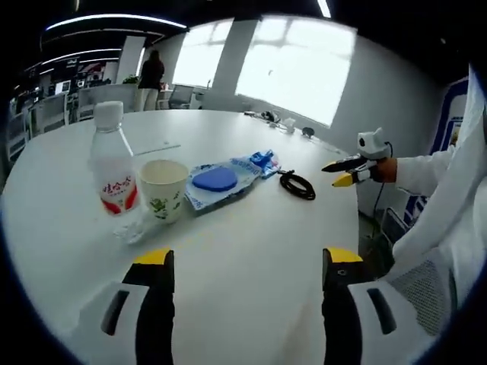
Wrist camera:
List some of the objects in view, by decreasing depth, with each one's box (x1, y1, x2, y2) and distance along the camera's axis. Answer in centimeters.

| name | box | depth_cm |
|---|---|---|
| office chair | [168, 85, 194, 110] | 252.9 |
| office chair | [157, 90, 172, 110] | 244.9 |
| blue and white packet | [249, 150, 281, 179] | 49.5 |
| coiled black cable | [278, 170, 316, 201] | 41.4 |
| blue and white packet | [186, 157, 263, 211] | 39.7 |
| blue oval object | [193, 167, 237, 192] | 34.1 |
| white paper cup | [139, 160, 189, 224] | 17.4 |

